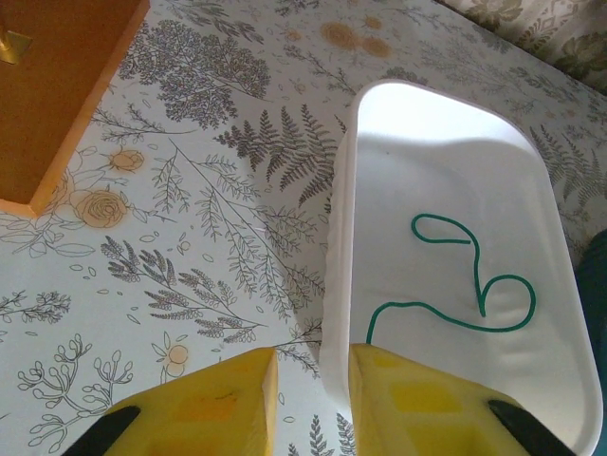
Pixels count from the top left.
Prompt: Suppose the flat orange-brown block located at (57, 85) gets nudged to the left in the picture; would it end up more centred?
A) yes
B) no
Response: B)

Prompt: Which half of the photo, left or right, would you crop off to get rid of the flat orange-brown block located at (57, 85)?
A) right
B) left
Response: B)

